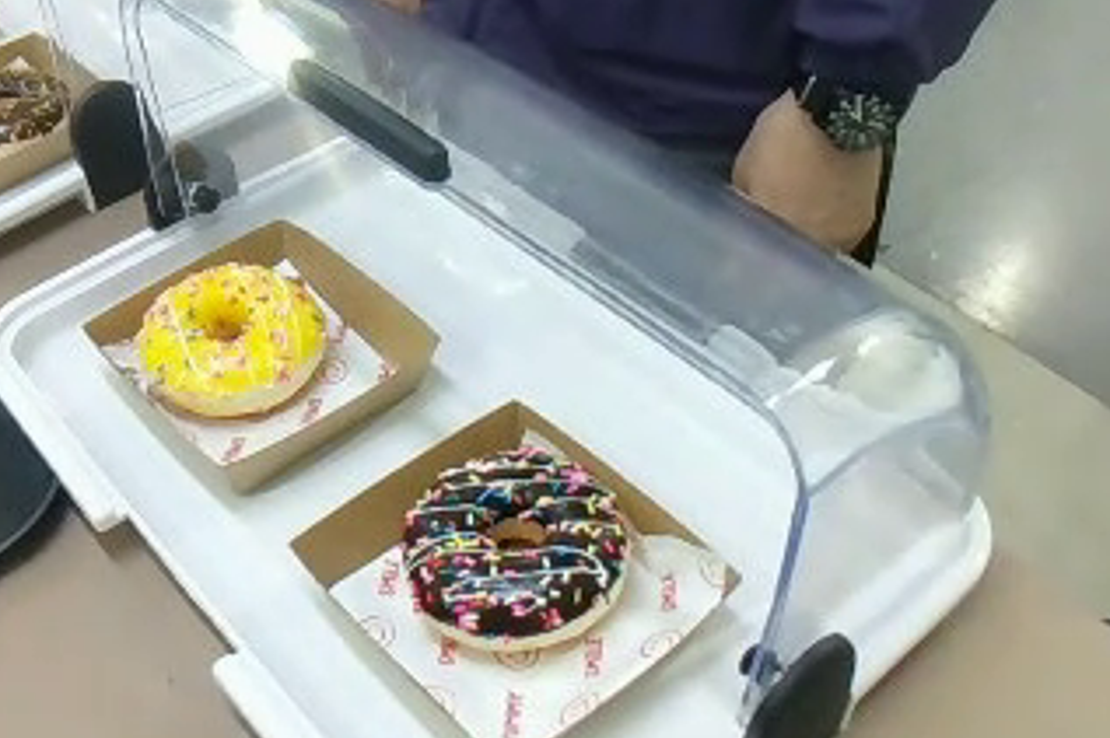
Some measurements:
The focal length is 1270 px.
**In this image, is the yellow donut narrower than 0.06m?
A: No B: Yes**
A

